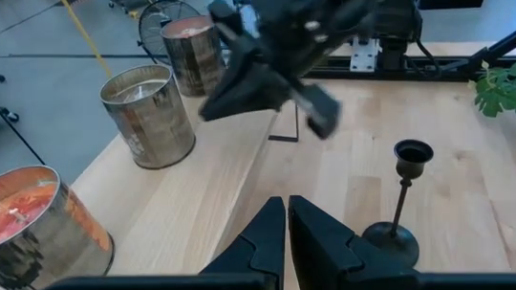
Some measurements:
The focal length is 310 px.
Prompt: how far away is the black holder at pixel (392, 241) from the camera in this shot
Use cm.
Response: 38.1 centimeters

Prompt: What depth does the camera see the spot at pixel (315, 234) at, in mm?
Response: 75 millimeters

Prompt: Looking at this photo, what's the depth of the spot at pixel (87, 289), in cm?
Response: 3.4 centimeters

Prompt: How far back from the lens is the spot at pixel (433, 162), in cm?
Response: 48.8 centimeters

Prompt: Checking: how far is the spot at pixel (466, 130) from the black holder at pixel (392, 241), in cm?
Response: 28.0 centimeters

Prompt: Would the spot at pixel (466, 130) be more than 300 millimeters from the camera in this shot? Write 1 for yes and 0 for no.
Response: 1

